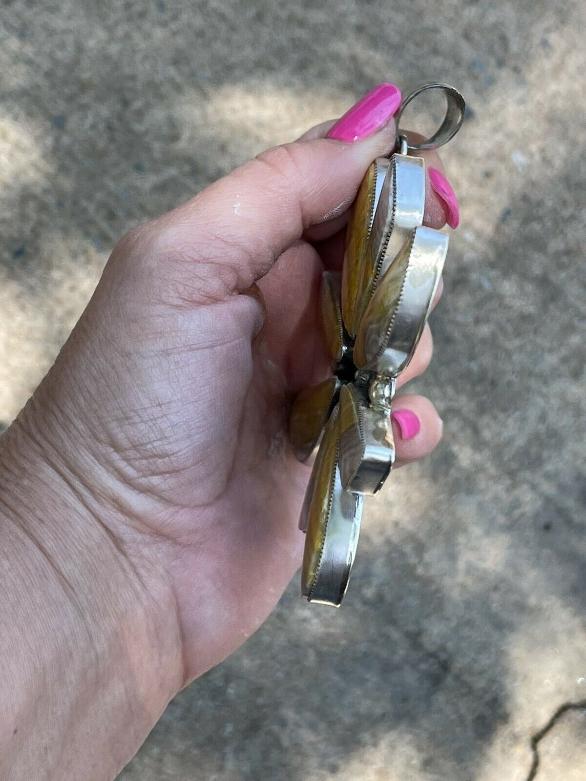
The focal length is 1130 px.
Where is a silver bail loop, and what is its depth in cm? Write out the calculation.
Location: (446, 123)
Edges: (403, 153), (457, 90)
Apparent span = √((457 − 403)² + (153 − 90)²) = 83 px
Actual span ≈ 2.0 cm
Distance from the camera = focal length × actual span ÷ apparent span = 1130 × 2.0 ÷ 83 = 27.2 cm
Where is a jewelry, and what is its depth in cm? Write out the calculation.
Location: (367, 353)
Edges: (312, 599), (429, 84)
Apparent span = √((429 − 312)² + (599 − 84)²) = 528 px
Actual span ≈ 11.3 cm
Distance from the camera = focal length × actual span ÷ apparent span = 1130 × 11.3 ÷ 528 = 24.2 cm
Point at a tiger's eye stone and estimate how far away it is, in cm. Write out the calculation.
Location: (319, 503)
Edges: (306, 596), (336, 407)
Apparent span = √((336 − 306)² + (596 − 407)²) = 191 px
Actual span ≈ 4.2 cm
Distance from the camera = focal length × actual span ÷ apparent span = 1130 × 4.2 ÷ 191 = 24.8 cm
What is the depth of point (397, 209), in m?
0.238
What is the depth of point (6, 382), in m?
0.357
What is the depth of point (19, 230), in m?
0.359
